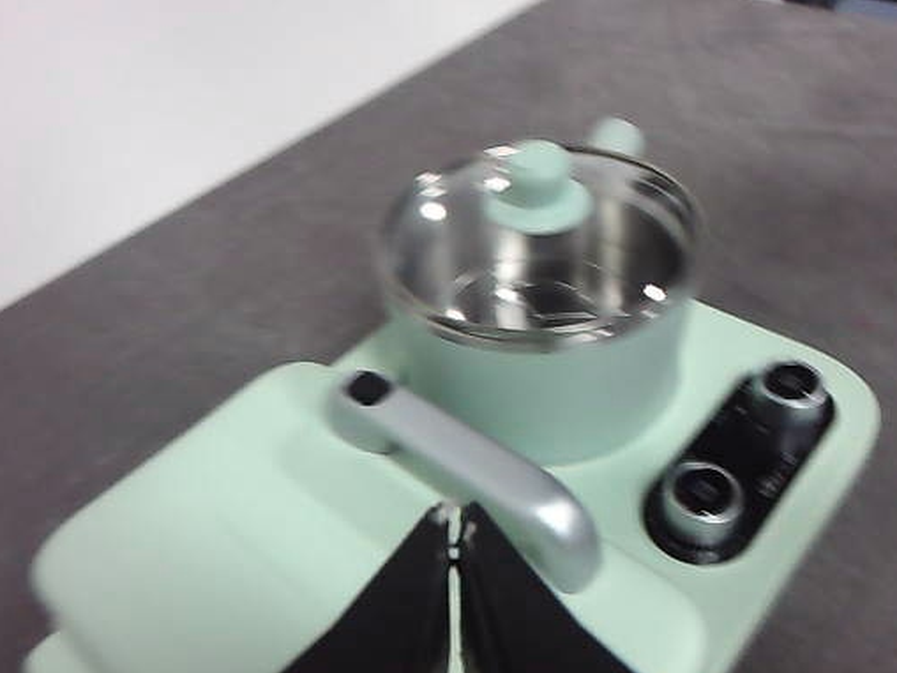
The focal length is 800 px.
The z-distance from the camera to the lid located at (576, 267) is 43.3 cm.
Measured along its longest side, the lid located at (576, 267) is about 15.4 cm.
